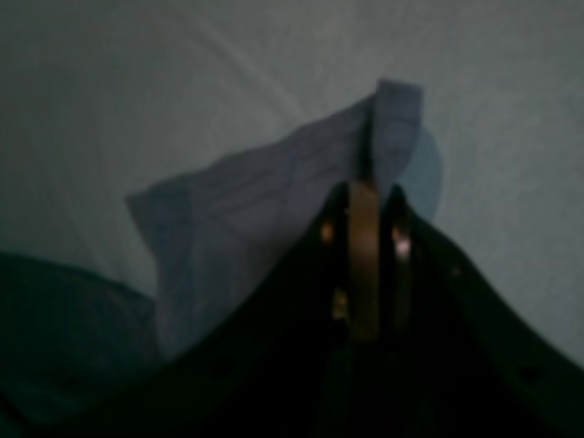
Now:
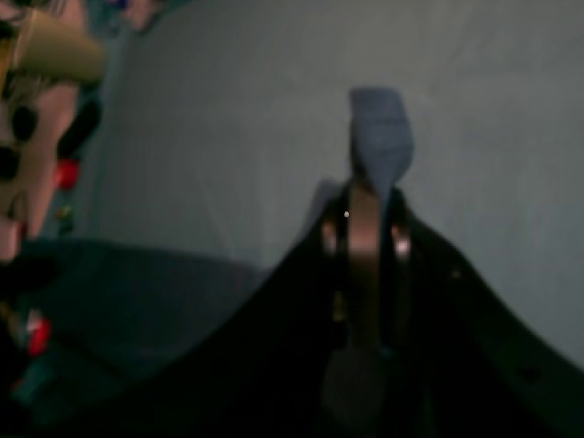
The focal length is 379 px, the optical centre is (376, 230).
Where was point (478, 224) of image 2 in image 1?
[409, 157]
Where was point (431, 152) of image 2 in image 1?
[323, 50]
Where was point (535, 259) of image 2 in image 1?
[505, 203]
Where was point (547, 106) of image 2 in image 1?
out of view
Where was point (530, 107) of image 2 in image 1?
out of view
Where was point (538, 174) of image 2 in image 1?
[497, 54]
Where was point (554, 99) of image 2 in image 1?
out of view
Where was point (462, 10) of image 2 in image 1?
out of view
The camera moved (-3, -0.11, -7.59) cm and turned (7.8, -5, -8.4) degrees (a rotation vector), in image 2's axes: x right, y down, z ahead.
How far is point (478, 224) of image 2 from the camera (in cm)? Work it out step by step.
Match in image 1: (409, 157)
Lens distortion: small
With the camera's turn undone = (409, 157) rotated by (-7.8, 5, 8.4) degrees = (448, 217)
Parallax in x = 448 - 478 = -30 px
Pixels from centre = 448 - 376 = 72 px
Depth = (focal length * move right - pixels from centre * move ahead) / parallax = (379 * (-3) - 72 * (-7.59)) / (-30) = (-1137 - (-546.48)) / (-30) = -590.52 / (-30) = 19.7 cm
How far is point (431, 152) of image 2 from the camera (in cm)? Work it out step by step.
Match in image 1: (323, 50)
Lens distortion: small
With the camera's turn undone = (323, 50) rotated by (-7.8, 5, 8.4) degrees = (380, 107)
Parallax in x = 380 - 431 = -51 px
Pixels from centre = 380 - 376 = 4 px
Depth = (focal length * move right - pixels from centre * move ahead) / parallax = (379 * (-3) - 4 * (-7.59)) / (-51) = (-1137 - (-30.36)) / (-51) = -1106.64 / (-51) = 21.7 cm
